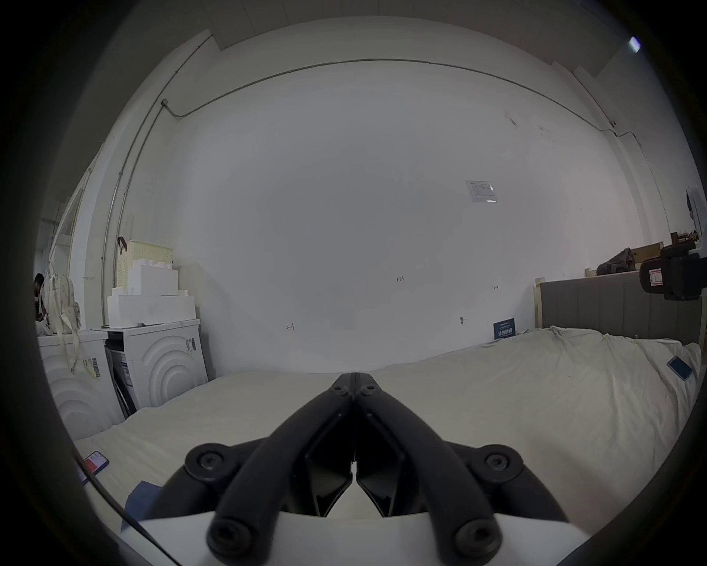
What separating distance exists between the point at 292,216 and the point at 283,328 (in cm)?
66.7

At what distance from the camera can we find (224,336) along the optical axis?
1.164 meters

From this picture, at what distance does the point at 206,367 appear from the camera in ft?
3.781

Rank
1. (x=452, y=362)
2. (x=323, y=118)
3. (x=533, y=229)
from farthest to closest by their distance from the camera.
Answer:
1. (x=323, y=118)
2. (x=533, y=229)
3. (x=452, y=362)

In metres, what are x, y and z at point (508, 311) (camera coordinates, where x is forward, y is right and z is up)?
(1.089, 0.978, -0.177)

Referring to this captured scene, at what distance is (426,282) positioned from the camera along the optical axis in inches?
44.38

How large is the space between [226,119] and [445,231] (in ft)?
6.908

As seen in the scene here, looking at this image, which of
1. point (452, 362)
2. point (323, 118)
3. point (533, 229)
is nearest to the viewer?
point (452, 362)

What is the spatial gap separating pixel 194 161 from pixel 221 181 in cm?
52.4

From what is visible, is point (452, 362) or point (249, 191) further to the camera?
point (249, 191)

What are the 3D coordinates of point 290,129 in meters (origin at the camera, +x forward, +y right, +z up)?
(1.234, -0.475, 1.144)

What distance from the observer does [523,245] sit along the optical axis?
1111mm

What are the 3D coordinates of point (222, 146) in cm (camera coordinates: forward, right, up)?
(126.2, -109.9, 114.7)

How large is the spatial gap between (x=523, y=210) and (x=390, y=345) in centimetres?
133.9

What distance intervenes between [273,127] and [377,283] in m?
1.433

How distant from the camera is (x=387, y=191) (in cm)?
117.1

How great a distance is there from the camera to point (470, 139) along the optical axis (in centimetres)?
117.3

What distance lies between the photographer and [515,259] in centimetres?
110.9

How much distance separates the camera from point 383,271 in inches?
44.97

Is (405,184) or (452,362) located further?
(405,184)

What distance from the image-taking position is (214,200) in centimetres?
122.9

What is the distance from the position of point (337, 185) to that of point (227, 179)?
848mm
